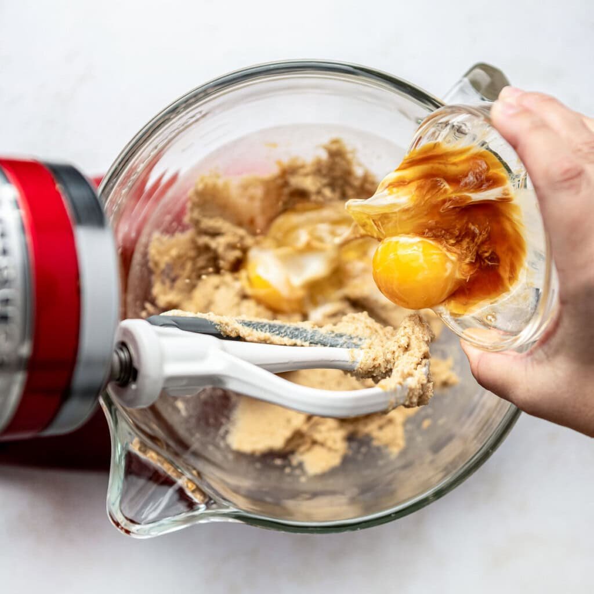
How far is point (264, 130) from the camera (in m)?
0.66
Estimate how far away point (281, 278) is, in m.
0.67
